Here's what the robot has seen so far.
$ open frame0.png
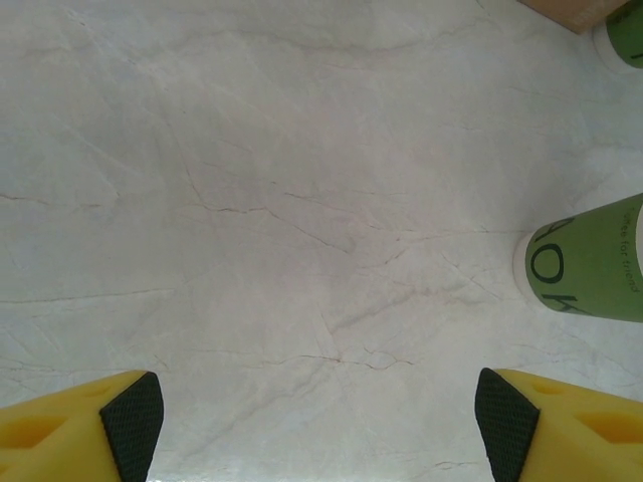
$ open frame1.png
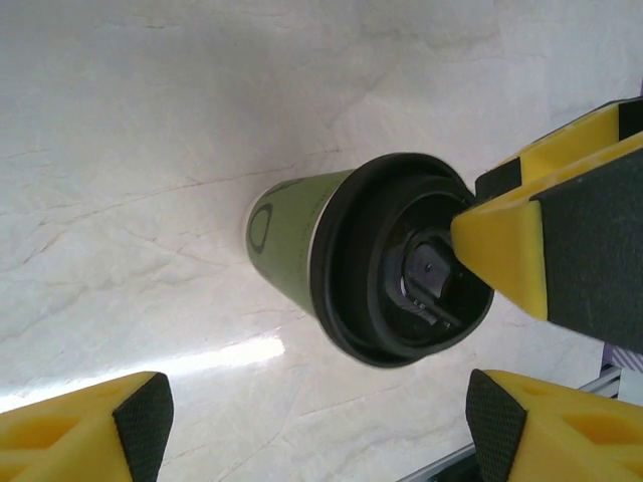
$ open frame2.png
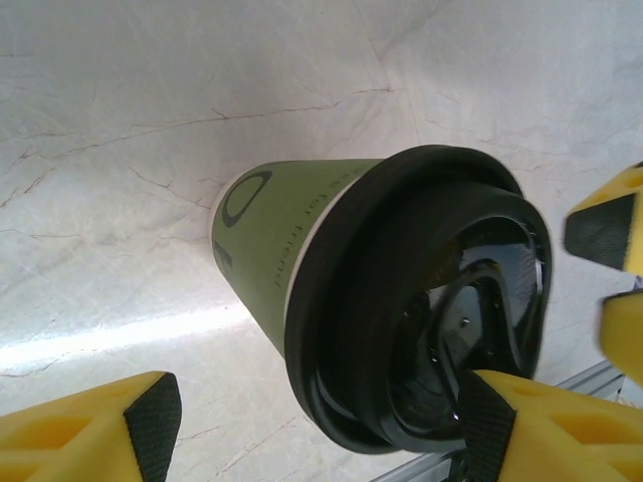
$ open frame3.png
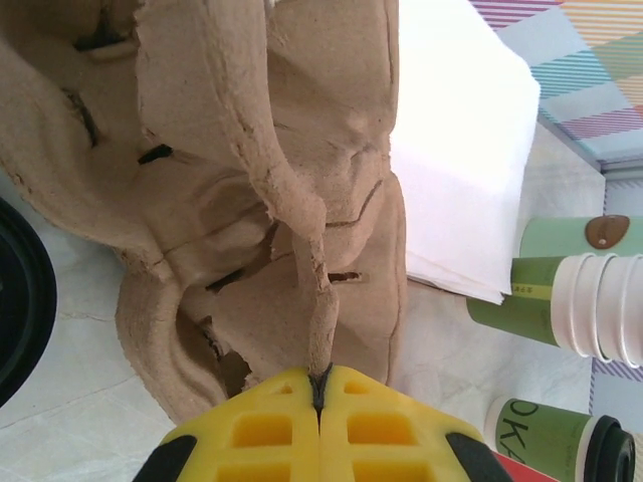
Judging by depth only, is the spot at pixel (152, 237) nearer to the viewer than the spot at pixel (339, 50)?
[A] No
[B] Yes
A
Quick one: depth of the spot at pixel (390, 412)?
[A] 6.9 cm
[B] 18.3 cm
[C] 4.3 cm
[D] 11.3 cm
A
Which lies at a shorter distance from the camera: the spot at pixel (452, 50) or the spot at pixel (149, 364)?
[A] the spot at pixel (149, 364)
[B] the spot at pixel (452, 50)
A
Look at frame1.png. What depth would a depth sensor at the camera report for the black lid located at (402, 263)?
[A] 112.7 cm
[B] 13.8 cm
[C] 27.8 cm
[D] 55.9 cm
B
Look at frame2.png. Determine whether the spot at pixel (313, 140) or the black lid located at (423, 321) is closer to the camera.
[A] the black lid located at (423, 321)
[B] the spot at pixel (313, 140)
A
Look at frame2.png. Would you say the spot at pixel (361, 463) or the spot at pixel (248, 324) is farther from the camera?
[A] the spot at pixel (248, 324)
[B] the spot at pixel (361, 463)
B
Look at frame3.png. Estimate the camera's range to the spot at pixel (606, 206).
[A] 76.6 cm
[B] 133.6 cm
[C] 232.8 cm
A
